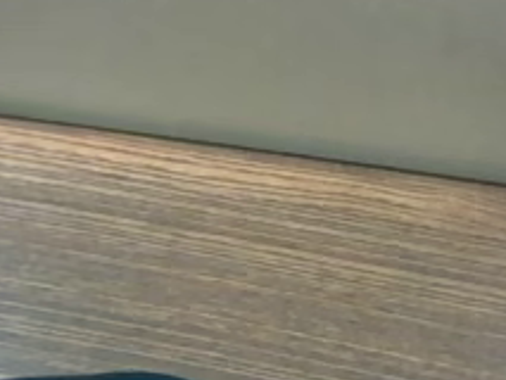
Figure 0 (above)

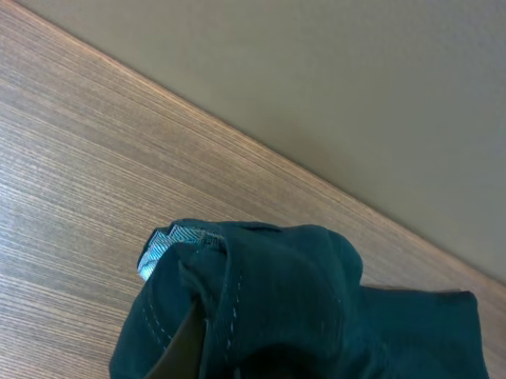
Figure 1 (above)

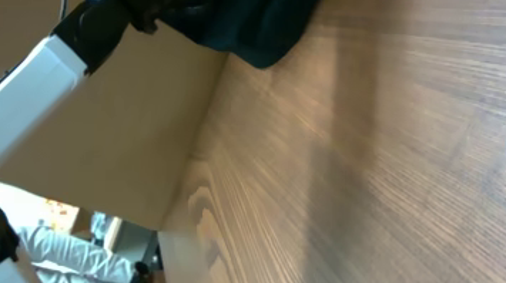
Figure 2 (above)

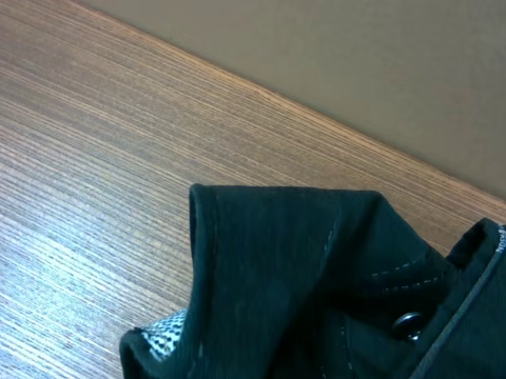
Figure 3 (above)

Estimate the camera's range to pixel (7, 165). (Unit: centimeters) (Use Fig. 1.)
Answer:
28 cm
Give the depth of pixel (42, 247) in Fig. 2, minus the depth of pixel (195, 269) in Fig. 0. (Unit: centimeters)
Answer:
101 cm
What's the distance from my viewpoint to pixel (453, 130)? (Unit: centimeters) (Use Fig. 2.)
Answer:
37 cm
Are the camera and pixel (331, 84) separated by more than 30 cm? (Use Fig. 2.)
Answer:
Yes
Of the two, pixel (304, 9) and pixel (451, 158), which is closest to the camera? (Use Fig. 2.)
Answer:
Pixel (451, 158)
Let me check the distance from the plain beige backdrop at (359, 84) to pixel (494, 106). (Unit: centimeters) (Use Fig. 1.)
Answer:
11 cm
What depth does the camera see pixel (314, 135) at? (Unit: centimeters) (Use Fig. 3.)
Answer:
26 cm
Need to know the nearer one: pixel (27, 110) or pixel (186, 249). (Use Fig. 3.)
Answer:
Pixel (186, 249)
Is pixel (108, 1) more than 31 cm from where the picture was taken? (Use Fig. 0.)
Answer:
No
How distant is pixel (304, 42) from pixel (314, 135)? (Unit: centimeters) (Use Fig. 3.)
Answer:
7 cm
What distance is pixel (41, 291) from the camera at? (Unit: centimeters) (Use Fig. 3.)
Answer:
18 cm
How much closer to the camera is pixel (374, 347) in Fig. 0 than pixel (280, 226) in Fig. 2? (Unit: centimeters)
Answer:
29 cm
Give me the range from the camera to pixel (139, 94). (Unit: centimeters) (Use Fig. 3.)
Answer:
26 cm
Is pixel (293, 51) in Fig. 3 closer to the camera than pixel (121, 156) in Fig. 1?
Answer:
Yes
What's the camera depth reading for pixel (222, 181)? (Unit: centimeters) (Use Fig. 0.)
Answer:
29 cm
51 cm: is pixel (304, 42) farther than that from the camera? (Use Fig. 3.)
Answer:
No
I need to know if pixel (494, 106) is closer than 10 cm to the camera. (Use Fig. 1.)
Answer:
No
